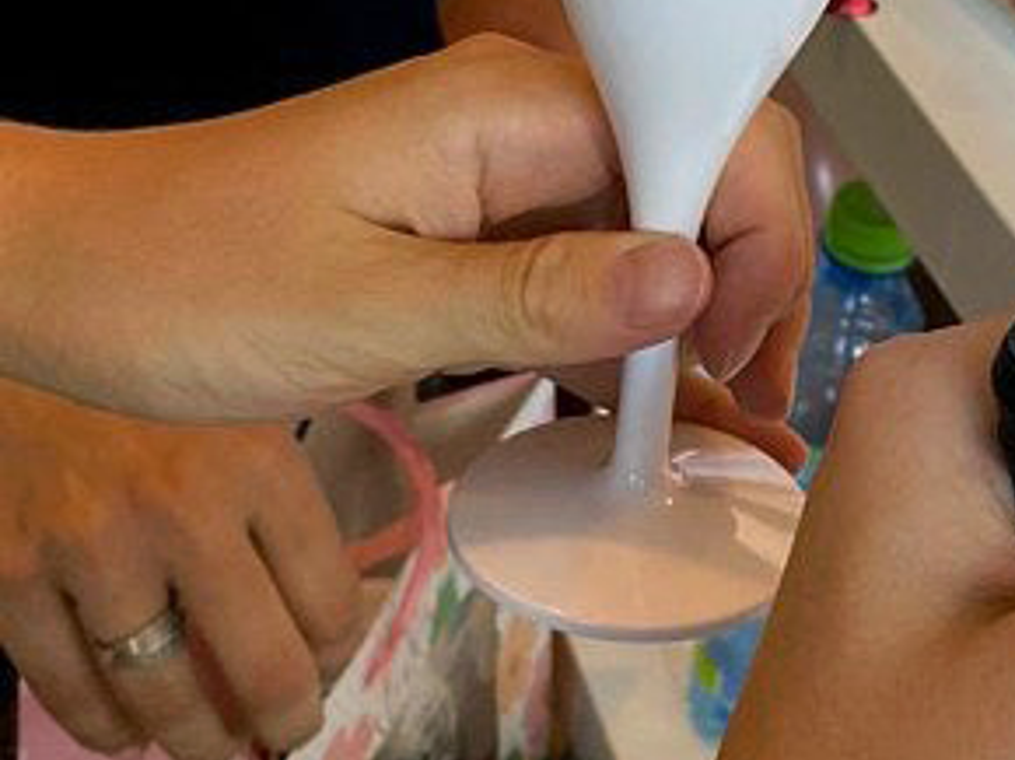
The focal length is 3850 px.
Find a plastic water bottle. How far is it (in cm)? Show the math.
Position in the image: (827, 355)
Endpoints: (701, 733), (883, 208)
Size in the image = sqrt((883 - 701)^2 + (733 - 208)^2) = 556 px
Actual size: about 17.6 cm
Distance = focal length * actual size / size in the image = 3850 * 17.6 / 556 = 121.9 cm
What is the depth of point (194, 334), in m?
0.699
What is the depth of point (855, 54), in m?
0.938
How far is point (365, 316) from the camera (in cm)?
69.0
